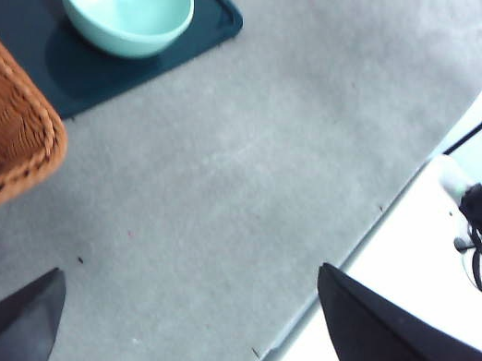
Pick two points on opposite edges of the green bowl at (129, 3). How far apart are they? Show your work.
Actual span ≈ 11.6 cm
Opposite edges: (65, 6), (193, 6)
Apparent span = 193 − 65 = 128 px
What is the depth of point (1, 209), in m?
0.31
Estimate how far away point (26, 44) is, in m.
0.37
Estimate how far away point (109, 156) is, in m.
0.36
